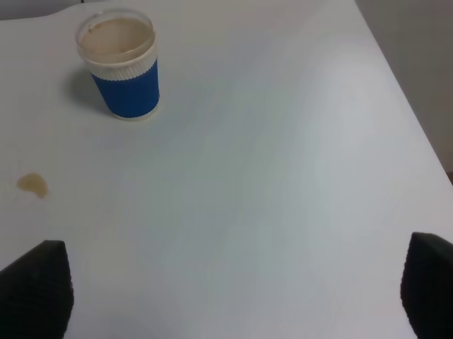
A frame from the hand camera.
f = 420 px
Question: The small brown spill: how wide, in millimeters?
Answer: Around 18 mm

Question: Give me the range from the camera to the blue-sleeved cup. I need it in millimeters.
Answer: Around 438 mm

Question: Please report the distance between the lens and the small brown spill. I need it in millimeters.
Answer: Around 412 mm

